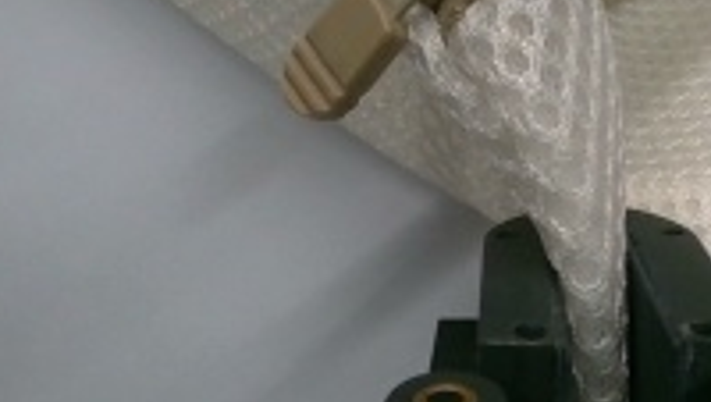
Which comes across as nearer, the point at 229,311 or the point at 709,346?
the point at 709,346

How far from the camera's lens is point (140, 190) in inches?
5.06

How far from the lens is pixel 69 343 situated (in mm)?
116

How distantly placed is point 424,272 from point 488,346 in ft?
0.120

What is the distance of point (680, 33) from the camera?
4.96 inches

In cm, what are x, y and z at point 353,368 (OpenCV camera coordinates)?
(0.0, 2.4, 11.0)

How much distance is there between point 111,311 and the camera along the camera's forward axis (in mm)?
117

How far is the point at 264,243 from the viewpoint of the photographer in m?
0.122

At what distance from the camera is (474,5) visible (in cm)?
8.4

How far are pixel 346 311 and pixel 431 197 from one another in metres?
0.021

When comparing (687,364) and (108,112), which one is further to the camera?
(108,112)

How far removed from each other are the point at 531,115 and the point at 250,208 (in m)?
0.057

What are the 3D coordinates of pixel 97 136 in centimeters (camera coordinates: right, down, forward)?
(-4.1, -1.0, 13.6)

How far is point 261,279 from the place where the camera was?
118 millimetres

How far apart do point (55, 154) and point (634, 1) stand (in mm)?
102

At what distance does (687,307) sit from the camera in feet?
0.232

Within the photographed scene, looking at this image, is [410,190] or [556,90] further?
[410,190]

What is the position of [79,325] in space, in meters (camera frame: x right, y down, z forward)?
(-0.038, 0.018, 0.117)

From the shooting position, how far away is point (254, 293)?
0.117 metres

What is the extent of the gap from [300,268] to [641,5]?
0.076 meters

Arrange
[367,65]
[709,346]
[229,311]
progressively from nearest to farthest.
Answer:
[709,346]
[367,65]
[229,311]

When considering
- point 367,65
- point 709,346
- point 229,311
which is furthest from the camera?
point 229,311

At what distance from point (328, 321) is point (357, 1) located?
0.158ft
